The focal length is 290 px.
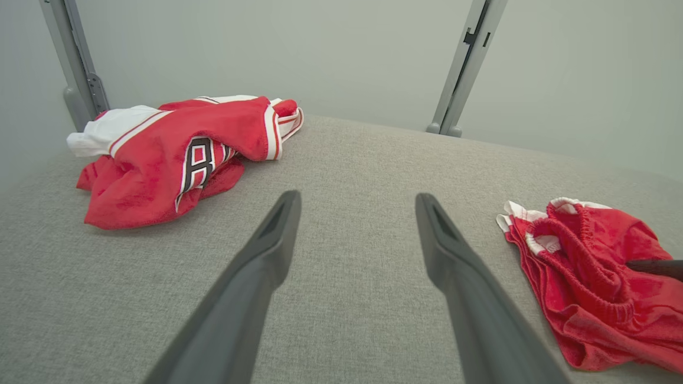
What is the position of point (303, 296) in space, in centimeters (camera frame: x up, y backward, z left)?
(-7.7, -21.2, 2.8)

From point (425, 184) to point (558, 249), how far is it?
142mm

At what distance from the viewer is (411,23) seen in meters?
0.684

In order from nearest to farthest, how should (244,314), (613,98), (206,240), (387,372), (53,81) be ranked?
(244,314) → (387,372) → (206,240) → (53,81) → (613,98)

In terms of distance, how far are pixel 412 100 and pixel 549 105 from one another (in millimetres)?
389

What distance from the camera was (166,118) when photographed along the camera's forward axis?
0.853 ft

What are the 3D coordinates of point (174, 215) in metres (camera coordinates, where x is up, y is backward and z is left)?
(-0.018, -0.228, 0.131)

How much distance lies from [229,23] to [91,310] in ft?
2.351

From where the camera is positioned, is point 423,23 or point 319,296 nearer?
point 319,296

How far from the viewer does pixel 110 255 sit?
218mm

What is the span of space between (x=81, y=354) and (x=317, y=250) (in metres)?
0.162

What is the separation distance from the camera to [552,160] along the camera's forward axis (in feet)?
1.518

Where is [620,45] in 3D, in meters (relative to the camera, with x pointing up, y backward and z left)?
(0.376, -0.673, -0.713)

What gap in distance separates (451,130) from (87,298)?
86.3cm

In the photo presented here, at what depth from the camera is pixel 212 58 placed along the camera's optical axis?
746 millimetres

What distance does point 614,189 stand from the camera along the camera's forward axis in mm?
410

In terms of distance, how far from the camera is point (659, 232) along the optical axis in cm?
33.2

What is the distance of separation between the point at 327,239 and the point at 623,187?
48.1 centimetres

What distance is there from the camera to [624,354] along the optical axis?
0.190 m

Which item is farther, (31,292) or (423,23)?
(423,23)

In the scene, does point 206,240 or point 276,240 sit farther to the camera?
point 206,240

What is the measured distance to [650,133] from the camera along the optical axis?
79.6 cm

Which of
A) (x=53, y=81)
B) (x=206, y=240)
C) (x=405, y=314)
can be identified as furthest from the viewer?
(x=53, y=81)
